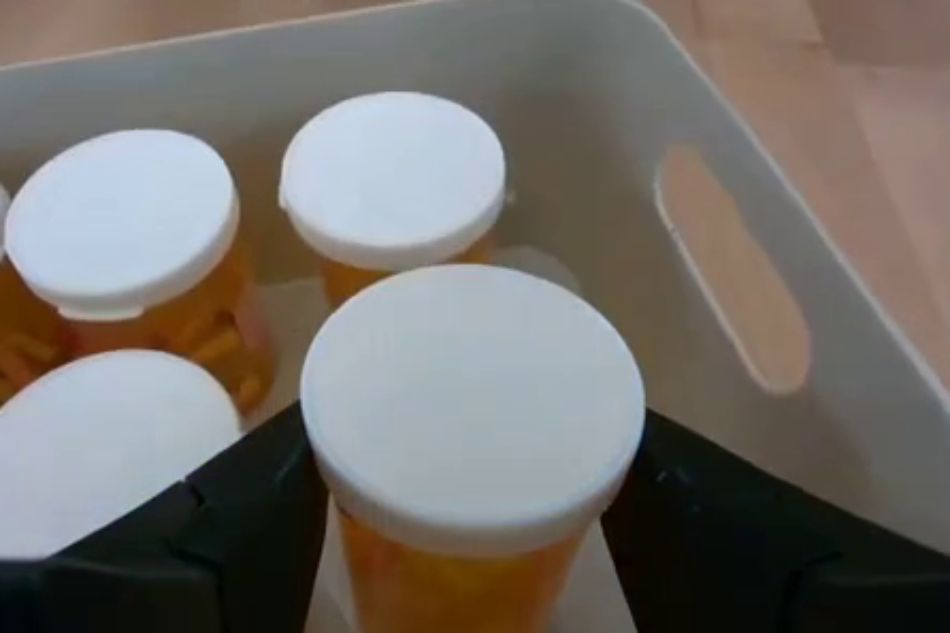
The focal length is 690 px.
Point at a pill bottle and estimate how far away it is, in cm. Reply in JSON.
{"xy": [126, 252], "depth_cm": 13.9}
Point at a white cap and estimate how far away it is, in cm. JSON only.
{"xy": [471, 393], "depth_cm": 9.1}
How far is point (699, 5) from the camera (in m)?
0.286
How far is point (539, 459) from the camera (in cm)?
8.4
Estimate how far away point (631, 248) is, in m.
0.168
